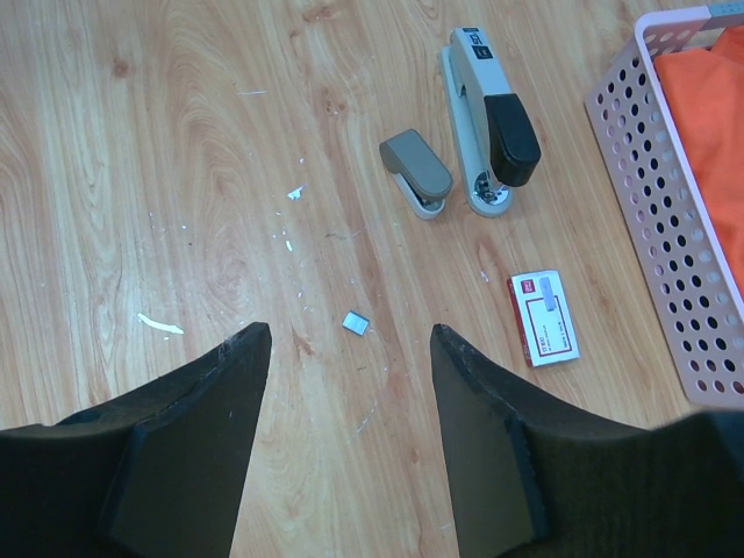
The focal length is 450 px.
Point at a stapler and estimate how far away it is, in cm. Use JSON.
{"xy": [492, 128], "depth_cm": 31.7}
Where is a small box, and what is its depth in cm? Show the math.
Location: (538, 297)
Endpoints: (533, 274), (554, 363)
Size in pixels = sqrt((554 - 533)^2 + (363 - 274)^2) = 91 px
Physical size: about 6.8 cm
Depth = focal length * physical size / size in pixels = 450 * 6.8 / 91 = 33.6 cm
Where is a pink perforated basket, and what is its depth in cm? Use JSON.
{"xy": [695, 295], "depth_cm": 31.4}
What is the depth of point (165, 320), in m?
0.32
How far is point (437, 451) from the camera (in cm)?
32.1
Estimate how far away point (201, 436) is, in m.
0.09
